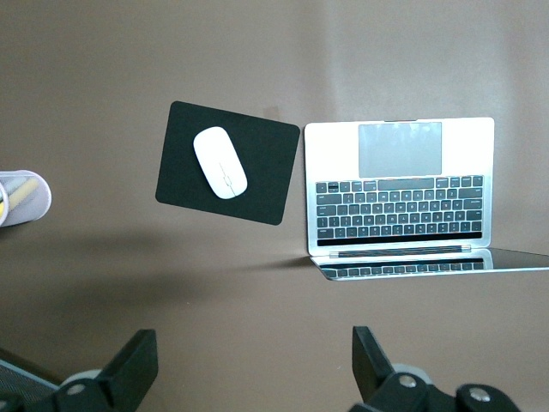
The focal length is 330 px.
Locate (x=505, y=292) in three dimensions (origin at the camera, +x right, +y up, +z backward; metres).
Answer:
(0.389, -0.140, -0.560)

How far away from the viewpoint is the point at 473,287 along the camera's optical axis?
1.831ft

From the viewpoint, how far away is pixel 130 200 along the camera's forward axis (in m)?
0.529

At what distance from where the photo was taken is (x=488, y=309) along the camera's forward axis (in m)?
0.563

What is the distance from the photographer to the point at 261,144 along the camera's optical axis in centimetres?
52.3

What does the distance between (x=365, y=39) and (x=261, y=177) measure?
0.875 ft

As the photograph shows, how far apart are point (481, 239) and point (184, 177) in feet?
1.624

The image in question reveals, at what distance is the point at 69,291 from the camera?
0.543 meters

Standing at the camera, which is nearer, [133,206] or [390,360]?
[133,206]

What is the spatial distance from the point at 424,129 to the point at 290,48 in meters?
0.244

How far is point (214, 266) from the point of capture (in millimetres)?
544

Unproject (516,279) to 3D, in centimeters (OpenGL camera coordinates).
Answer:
(40.6, -11.8, -55.8)

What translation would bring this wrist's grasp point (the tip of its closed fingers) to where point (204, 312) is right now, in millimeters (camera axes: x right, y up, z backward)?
(-110, -108, -388)

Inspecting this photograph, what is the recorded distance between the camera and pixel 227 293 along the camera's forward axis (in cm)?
54.9

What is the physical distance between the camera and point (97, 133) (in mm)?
516

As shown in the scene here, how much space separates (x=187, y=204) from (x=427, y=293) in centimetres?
42.5

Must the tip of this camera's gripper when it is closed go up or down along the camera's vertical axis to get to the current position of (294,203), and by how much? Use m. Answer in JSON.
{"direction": "up", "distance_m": 0.072}

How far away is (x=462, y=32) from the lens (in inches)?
20.15

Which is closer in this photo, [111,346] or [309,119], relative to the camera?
[309,119]

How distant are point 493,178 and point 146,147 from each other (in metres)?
0.561

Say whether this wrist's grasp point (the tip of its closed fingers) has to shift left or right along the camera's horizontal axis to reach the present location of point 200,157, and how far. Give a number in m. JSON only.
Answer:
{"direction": "left", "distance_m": 0.106}

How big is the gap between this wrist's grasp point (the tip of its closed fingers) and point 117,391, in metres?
0.067

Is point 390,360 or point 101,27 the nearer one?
point 101,27

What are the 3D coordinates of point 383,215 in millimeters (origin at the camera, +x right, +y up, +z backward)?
(170, -10, -535)

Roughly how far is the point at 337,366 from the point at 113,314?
38.8 centimetres
